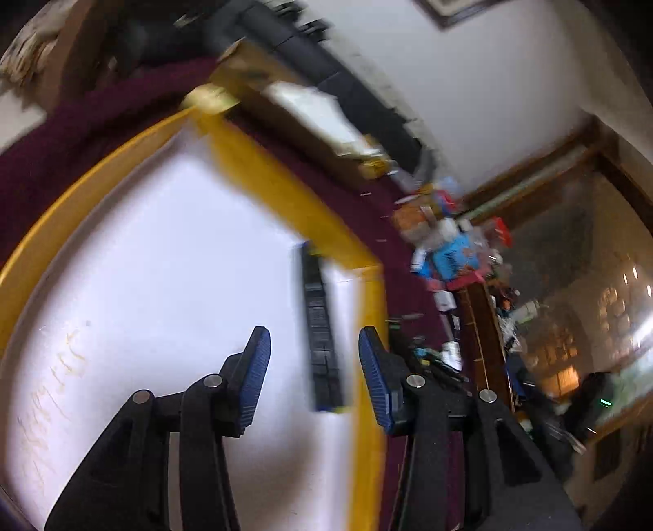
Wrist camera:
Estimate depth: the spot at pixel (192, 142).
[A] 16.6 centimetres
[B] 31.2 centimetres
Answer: A
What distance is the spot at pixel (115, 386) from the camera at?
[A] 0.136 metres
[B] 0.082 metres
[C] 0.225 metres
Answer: B
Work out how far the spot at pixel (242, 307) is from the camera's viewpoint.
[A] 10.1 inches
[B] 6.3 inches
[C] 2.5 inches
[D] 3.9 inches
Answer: B
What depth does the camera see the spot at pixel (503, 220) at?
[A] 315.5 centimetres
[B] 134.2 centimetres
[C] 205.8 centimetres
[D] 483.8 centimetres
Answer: B
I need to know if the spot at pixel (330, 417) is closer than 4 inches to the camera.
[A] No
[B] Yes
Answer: A
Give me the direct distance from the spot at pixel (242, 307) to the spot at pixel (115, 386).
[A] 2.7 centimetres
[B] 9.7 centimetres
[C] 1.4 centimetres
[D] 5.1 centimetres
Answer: B
